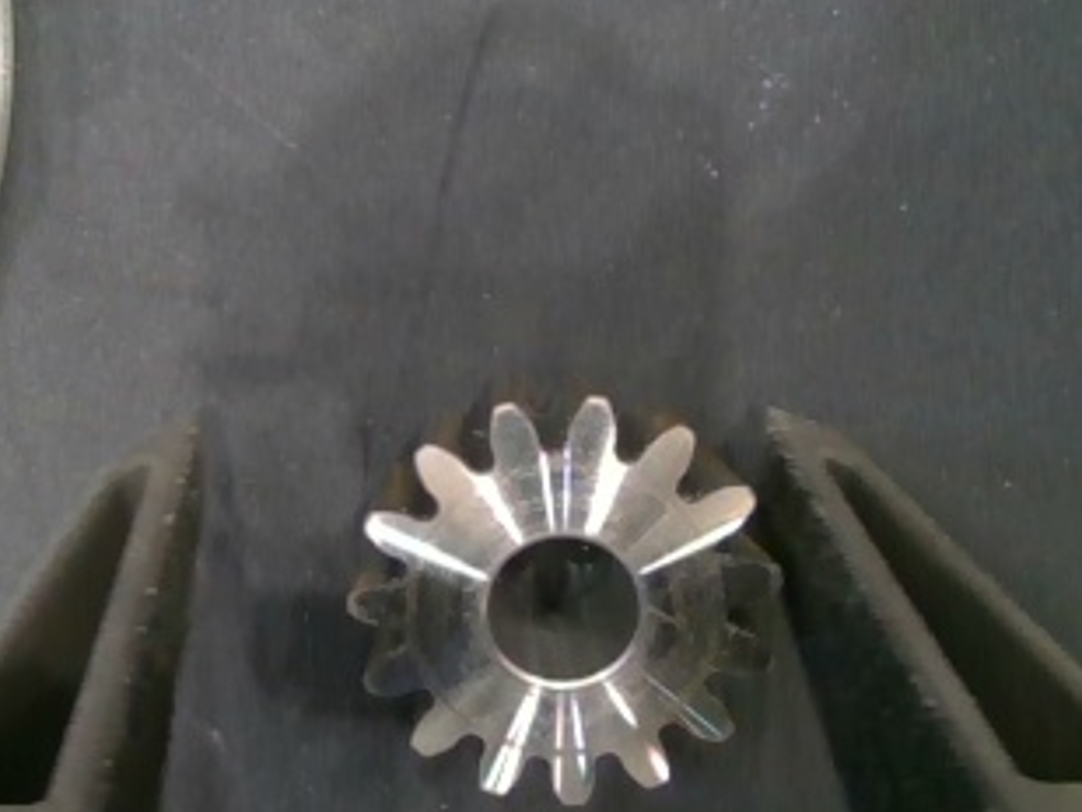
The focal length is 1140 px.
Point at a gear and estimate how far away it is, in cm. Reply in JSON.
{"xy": [558, 610], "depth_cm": 11.2}
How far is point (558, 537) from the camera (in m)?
0.11
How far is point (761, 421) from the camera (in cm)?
12.9
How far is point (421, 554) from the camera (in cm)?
11.2
